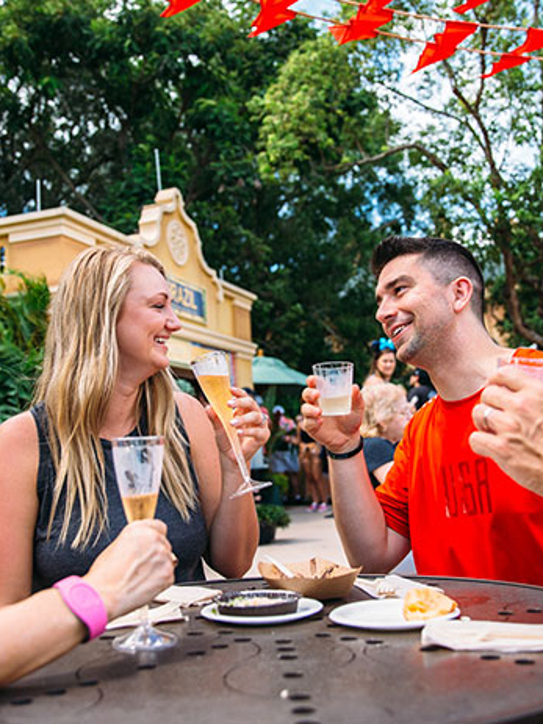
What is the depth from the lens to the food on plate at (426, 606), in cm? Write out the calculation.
Edge pixels: (402, 606), (456, 603)
True size parallel to the image plane ≈ 11.7 cm
Size in the image = √((456 - 402)² + (606 - 603)²) = 54 px
Focal length ≈ 760 px
Distance from the camera = focal length × true size / size in the image = 760 × 11.7 / 54 = 164.7 cm
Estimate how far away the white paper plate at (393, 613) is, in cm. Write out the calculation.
Edge pixels: (328, 615), (459, 615)
True size parallel to the image plane ≈ 28.8 cm
Size in the image = 459 - 328 = 131 px
Distance from the camera = focal length × true size / size in the image = 760 × 28.8 / 131 = 167.1 cm
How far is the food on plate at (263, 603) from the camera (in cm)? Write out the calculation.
Edge pixels: (216, 605), (298, 601)
True size parallel to the image plane ≈ 18.9 cm
Size in the image = √((298 - 216)² + (605 - 601)²) = 82 px
Distance from the camera = focal length × true size / size in the image = 760 × 18.9 / 82 = 175.2 cm
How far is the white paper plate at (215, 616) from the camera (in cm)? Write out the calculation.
Edge pixels: (200, 616), (323, 608)
True size parallel to the image plane ≈ 28.2 cm
Size in the image = √((323 - 200)² + (616 - 608)²) = 123 px
Distance from the camera = focal length × true size / size in the image = 760 × 28.2 / 123 = 174.2 cm
